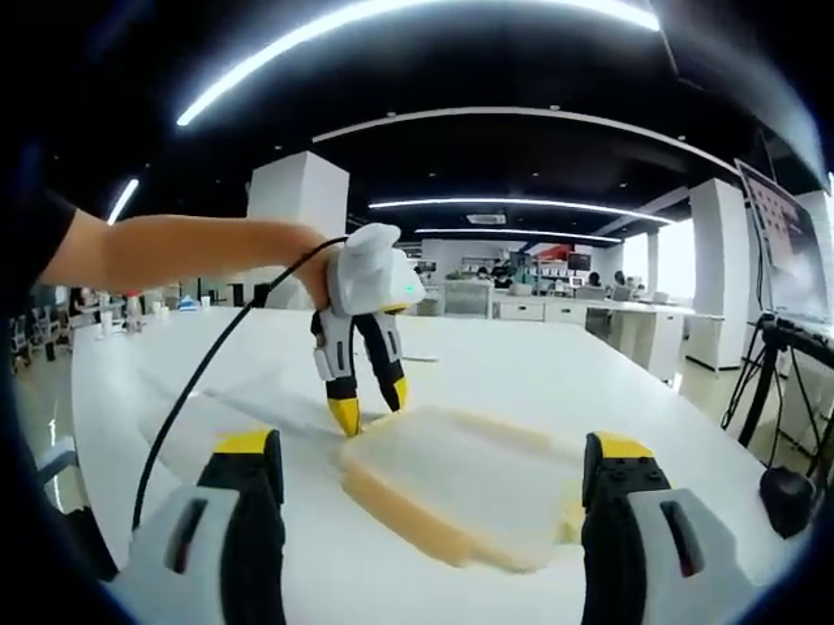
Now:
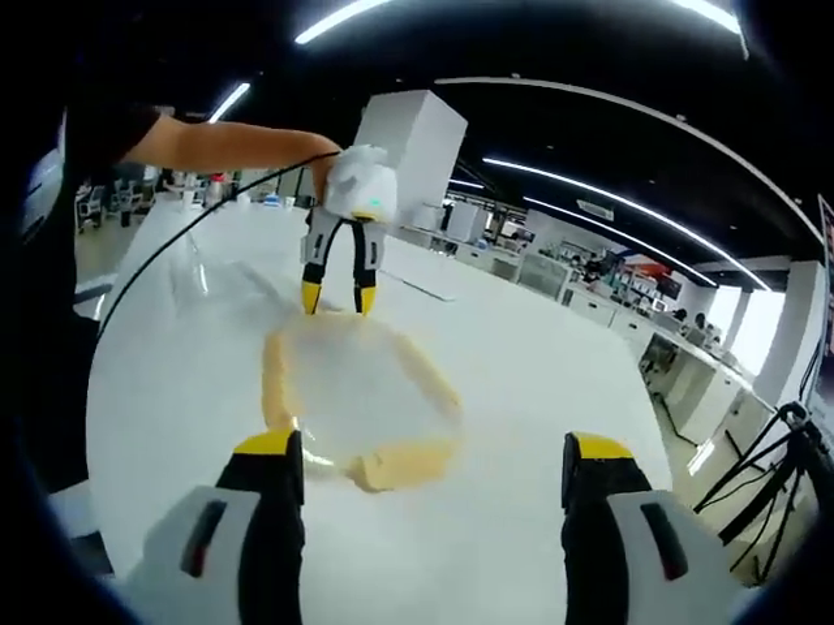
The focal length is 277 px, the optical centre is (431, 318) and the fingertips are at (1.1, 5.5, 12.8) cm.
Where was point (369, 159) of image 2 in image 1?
[388, 244]
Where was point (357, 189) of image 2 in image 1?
[387, 280]
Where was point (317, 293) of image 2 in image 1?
[356, 408]
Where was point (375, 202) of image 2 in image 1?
[409, 289]
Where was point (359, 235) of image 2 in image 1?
[371, 328]
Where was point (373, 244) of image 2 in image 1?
[389, 333]
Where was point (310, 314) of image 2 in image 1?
[355, 433]
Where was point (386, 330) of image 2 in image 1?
[434, 411]
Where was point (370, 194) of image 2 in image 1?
[400, 282]
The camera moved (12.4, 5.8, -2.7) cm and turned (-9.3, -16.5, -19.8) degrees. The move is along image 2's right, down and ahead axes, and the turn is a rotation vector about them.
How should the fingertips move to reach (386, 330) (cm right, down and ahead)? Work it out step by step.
In image 1: (434, 411)
Lens distortion: small
With the camera's turn undone = (434, 411) rotated by (9.3, 16.5, 19.8) degrees = (489, 375)
Parallax in x = 489 - 386 = 103 px
Pixels from centre = 489 - 431 = 58 px
Depth = (focal length * move right - pixels from centre * move ahead) / parallax = (277 * 12.4 - 58 * (-2.7)) / 103 = (3434.8 - (-156.6)) / 103 = 3591.4 / 103 = 34.9 cm
Right of the camera = (x - centre x) * depth / focal length = (386 - 431) * 34.9 / 277 = -5.7 cm
Down from the camera = (y - centre y) * depth / focal length = (330 - 318) * 34.9 / 277 = 1.5 cm
From the fingertips = (right, down, depth) - fingertips = (-5.7, 1.5, 34.9) - (1.1, 5.5, 12.8) = (-6.8, -4.0, 22.1) cm
Is that point where the fingertips would close? no
